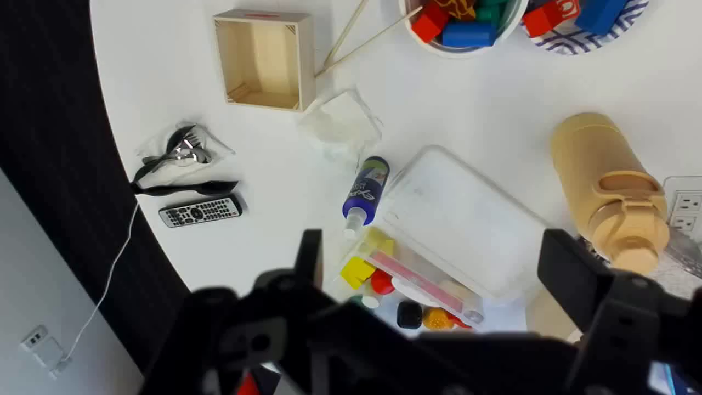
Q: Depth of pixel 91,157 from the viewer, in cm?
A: 204.7 cm
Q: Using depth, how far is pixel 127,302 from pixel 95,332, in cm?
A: 31.9 cm
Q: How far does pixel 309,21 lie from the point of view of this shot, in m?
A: 0.600 m
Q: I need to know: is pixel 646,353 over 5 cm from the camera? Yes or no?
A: yes
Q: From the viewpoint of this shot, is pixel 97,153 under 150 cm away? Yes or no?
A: no
